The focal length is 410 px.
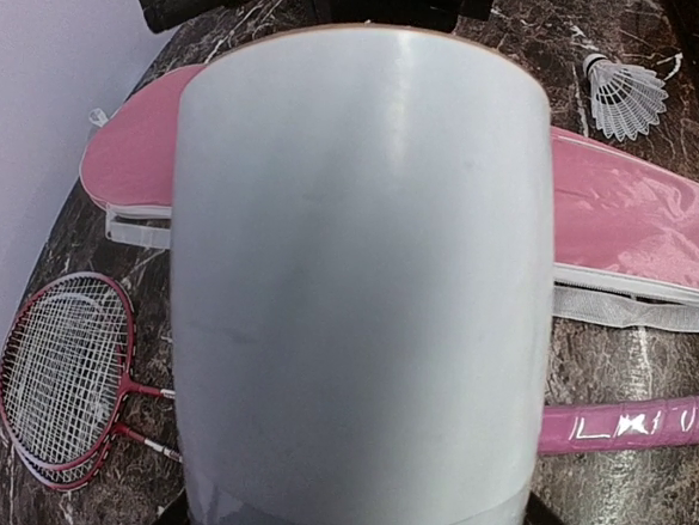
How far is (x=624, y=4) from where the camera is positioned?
313 millimetres

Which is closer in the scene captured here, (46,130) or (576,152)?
(576,152)

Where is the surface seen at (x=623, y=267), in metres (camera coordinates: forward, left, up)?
(0.203, -0.160, -0.002)

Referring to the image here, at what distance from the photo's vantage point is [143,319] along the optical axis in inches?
12.79

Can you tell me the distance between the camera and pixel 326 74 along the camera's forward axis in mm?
39

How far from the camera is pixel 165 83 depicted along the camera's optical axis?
464 mm

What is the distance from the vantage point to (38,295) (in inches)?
15.00

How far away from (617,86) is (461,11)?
0.17 meters

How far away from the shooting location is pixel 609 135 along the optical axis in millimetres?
259

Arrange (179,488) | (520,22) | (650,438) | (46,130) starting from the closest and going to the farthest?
(650,438) < (179,488) < (520,22) < (46,130)

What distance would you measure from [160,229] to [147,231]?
0.61 inches

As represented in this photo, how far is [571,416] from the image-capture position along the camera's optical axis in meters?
0.18

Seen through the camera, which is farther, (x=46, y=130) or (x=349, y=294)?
(x=46, y=130)

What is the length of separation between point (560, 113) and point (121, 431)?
1.423ft

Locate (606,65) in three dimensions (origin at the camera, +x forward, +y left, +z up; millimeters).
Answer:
(248, -197, 152)

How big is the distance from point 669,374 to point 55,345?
52.3 cm

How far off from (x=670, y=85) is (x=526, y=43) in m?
0.14

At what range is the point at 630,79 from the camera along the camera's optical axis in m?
0.23

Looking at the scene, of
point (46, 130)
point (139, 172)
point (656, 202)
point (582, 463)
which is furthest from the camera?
point (46, 130)

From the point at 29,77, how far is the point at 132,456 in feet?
1.65

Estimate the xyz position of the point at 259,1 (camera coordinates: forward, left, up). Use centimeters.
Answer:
(51.9, 13.2, 39.0)

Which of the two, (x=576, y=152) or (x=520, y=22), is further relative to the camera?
(x=520, y=22)

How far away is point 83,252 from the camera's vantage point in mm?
398
